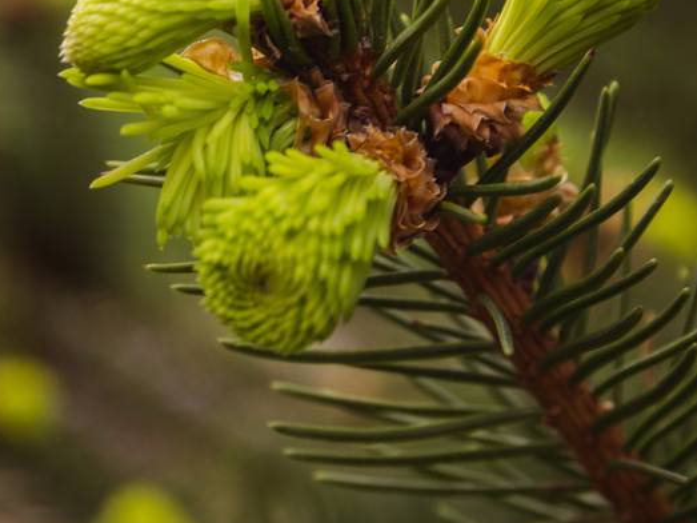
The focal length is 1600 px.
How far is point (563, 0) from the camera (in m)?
0.12
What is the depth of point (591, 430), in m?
0.14
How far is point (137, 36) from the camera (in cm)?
11.7
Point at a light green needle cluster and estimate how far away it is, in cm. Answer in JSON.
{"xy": [195, 132], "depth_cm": 12.1}
